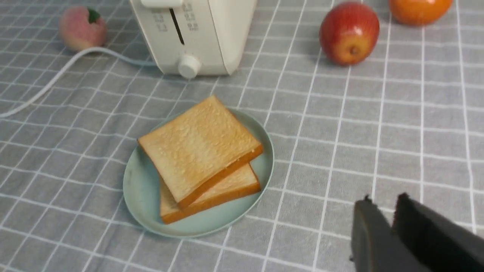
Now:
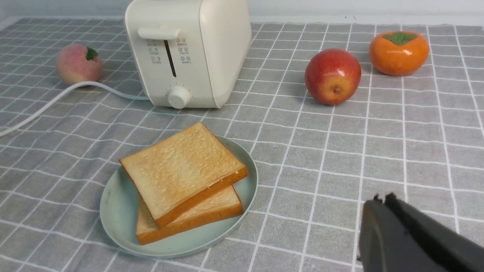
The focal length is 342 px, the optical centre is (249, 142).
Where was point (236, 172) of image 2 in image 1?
[253, 150]
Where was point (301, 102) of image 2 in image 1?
[316, 64]
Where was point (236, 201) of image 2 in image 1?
[254, 180]
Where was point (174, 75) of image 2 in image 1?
[182, 43]
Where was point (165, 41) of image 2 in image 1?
[170, 9]
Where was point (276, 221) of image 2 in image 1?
[293, 198]
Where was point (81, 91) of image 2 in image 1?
[88, 58]
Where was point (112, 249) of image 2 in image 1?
[139, 228]
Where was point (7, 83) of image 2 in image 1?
[13, 51]
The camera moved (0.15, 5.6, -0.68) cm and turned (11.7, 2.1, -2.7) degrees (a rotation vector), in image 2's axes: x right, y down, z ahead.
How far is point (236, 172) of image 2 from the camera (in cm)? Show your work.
Same point in image 1: (253, 150)
Lens distortion: small
With the camera's turn undone = (253, 150) rotated by (-11.7, -2.1, 2.7) degrees = (238, 221)
Disparity in y = 221 - 172 = 49 px
Pixels from centre = 221 - 142 = 79 px
Depth = (focal length · move down - pixels from centre · move ahead) / disparity = (342 · 5.6 - 79 · (-0.68)) / 49 = (1915.2 - (-53.72)) / 49 = 1968.92 / 49 = 40.2 cm
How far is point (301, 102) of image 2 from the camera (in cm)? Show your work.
Same point in image 1: (316, 64)
Lens distortion: small
With the camera's turn undone = (316, 64) rotated by (-11.7, -2.1, 2.7) degrees = (303, 138)
Disparity in y = 138 - 102 = 36 px
Pixels from centre = 138 - 142 = -4 px
Depth = (focal length · move down - pixels from centre · move ahead) / disparity = (342 · 5.6 - (-4) · (-0.68)) / 36 = (1915.2 - 2.72) / 36 = 1912.48 / 36 = 53.1 cm
